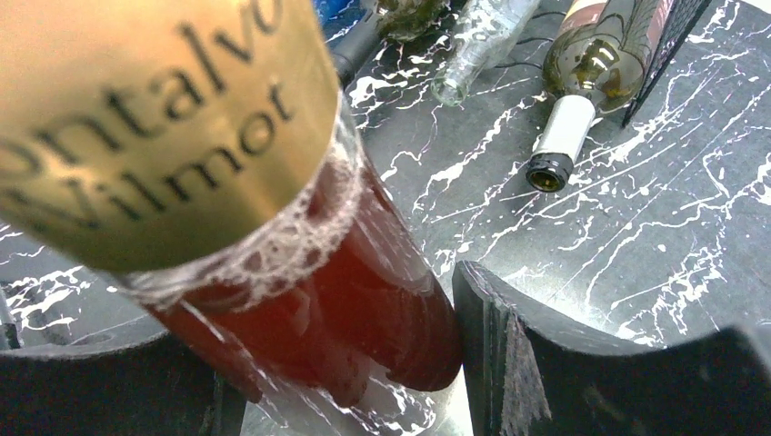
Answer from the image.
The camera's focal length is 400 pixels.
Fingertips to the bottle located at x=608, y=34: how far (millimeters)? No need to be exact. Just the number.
268
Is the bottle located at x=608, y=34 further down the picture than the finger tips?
no
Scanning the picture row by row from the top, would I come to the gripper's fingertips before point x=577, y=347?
yes
